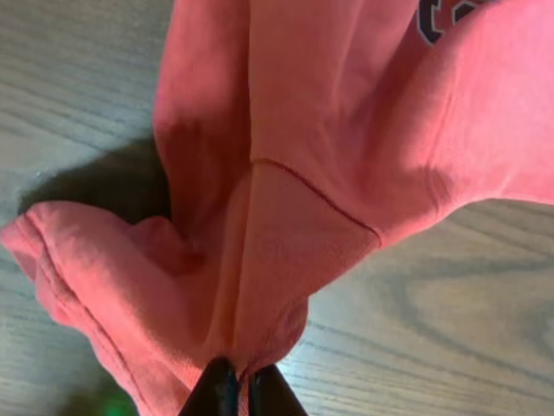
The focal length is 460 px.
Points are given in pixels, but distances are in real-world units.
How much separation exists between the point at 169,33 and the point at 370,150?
112mm

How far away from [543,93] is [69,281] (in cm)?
25.6

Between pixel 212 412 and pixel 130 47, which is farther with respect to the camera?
pixel 130 47

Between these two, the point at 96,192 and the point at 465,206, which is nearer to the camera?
the point at 96,192

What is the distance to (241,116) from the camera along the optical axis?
0.222 meters

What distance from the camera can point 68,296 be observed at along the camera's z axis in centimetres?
21.8

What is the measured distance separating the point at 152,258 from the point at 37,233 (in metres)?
0.060

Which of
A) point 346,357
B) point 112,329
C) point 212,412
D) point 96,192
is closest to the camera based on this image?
point 212,412

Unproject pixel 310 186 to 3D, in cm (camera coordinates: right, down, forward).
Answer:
(1.6, -1.0, 22.6)

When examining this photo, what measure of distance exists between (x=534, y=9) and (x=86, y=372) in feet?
1.010

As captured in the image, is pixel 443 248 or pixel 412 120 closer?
pixel 412 120

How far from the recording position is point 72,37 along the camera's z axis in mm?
212

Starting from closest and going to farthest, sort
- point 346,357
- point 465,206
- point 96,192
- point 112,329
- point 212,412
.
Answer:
point 212,412, point 112,329, point 96,192, point 465,206, point 346,357

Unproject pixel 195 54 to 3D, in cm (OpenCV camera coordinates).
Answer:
(-3.9, -7.2, 21.3)

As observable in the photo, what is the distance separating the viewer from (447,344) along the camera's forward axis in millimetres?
289

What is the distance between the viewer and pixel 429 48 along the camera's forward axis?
0.225 m

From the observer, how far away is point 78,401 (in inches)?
10.69

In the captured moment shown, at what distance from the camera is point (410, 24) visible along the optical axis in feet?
0.733

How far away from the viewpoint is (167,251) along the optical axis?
22.8 cm

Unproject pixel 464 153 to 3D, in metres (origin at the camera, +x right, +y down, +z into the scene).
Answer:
(0.096, -0.028, 0.244)

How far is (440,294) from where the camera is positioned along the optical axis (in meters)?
0.278

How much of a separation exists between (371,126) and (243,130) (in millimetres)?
64

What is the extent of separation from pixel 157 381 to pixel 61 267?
7.2cm
